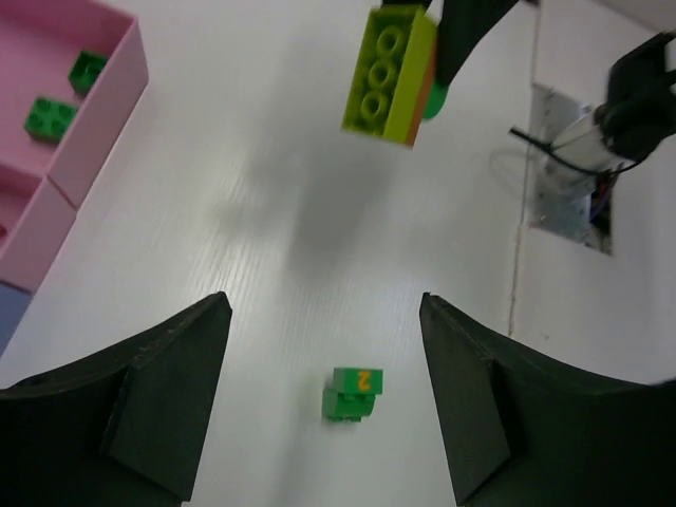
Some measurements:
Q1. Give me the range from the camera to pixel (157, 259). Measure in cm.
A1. The camera is 35.2 cm from pixel (157, 259).

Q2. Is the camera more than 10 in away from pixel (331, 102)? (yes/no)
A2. Yes

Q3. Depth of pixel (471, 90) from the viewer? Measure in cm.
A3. Somewhere near 50.5 cm.

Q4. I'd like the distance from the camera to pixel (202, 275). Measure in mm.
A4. It's about 359 mm away.

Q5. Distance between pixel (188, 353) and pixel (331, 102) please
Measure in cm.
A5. Best guess: 38.1 cm.

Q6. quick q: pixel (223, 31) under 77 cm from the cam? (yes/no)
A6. Yes

